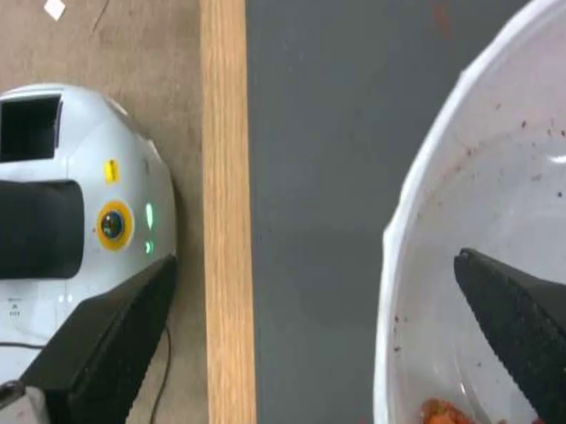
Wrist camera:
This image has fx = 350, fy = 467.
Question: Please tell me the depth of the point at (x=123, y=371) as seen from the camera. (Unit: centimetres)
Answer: 9.0

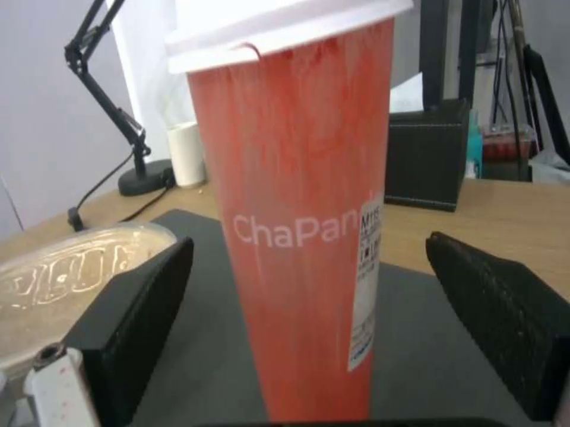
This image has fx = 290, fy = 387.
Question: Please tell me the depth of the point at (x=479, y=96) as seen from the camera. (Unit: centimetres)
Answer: 130.7

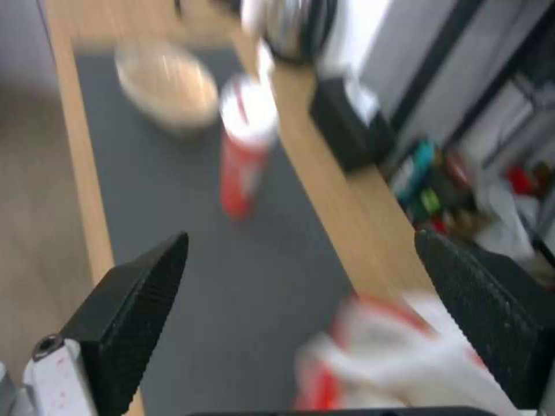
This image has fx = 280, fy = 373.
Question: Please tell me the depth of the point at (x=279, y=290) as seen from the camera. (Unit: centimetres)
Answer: 52.2

